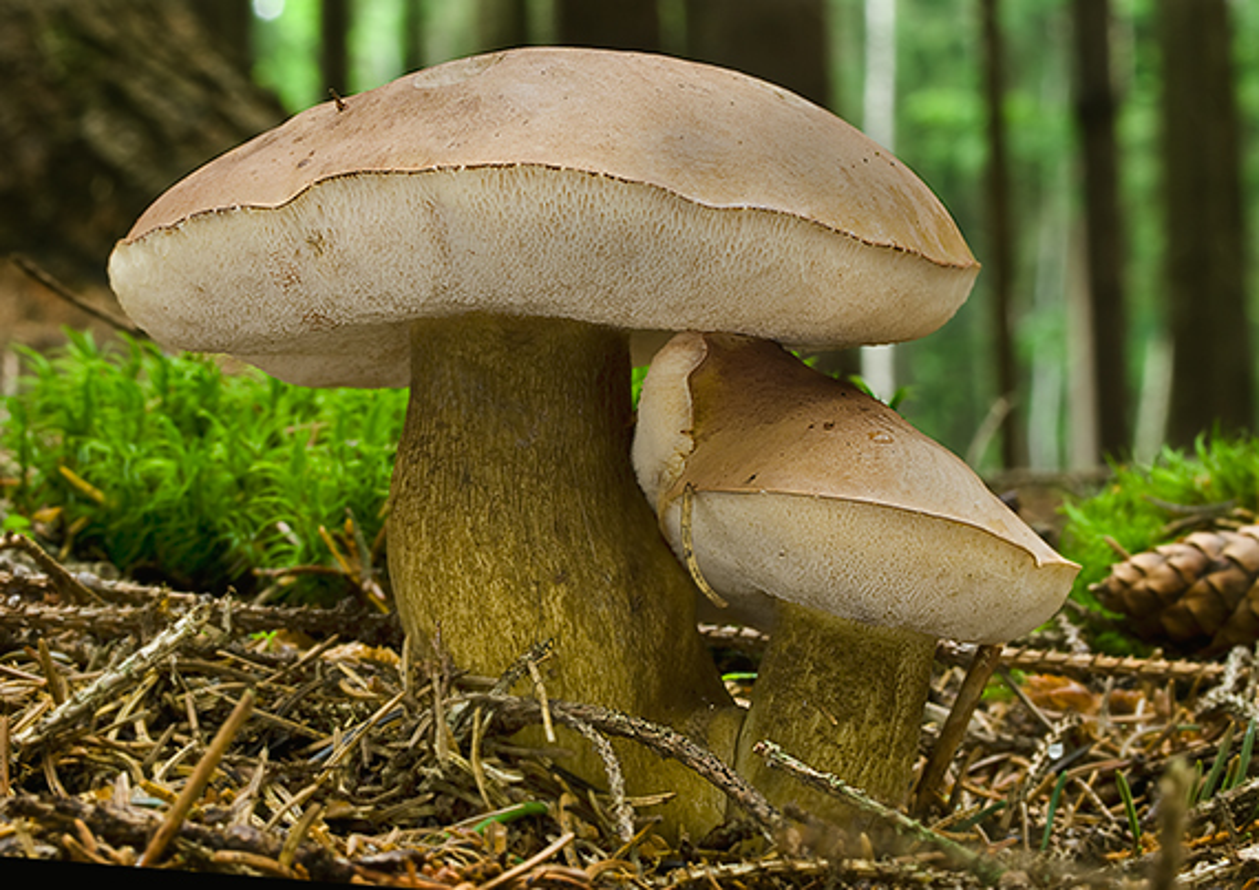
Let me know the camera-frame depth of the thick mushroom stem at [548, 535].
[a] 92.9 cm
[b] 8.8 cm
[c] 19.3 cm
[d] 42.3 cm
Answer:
c
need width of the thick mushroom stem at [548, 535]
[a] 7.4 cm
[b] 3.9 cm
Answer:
b
